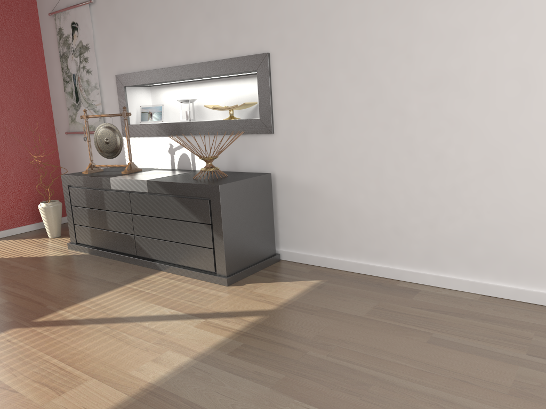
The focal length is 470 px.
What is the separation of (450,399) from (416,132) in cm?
141

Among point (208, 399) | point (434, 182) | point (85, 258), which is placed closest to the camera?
point (208, 399)

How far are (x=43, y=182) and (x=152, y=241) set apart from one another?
210 cm

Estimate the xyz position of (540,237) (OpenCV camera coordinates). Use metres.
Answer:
(1.29, 0.16, 2.28)

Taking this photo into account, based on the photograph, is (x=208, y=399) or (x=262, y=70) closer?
(x=208, y=399)

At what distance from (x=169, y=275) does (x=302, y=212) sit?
949 mm

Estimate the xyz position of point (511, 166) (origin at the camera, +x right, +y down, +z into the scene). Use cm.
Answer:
(116, -18, 230)

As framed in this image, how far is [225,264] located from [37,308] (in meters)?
1.07

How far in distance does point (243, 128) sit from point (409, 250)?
4.47ft

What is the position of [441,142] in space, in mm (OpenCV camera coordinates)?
(880, -325, 2473)

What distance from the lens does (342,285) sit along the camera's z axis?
2.72 m

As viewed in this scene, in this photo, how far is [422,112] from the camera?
8.21ft

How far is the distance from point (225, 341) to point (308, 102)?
1526 mm

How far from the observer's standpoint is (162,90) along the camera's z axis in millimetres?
4022

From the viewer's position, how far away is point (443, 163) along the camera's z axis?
97.9 inches

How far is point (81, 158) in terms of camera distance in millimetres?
4509

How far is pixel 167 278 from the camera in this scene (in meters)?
3.01

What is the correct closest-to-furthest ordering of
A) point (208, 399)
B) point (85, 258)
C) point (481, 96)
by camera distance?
point (208, 399) < point (481, 96) < point (85, 258)

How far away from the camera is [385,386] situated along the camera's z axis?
1.73 metres

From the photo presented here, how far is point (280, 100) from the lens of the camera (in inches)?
119

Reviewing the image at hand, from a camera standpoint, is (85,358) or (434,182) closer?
(85,358)

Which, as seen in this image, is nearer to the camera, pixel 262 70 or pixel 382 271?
pixel 382 271

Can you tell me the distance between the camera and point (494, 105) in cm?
229
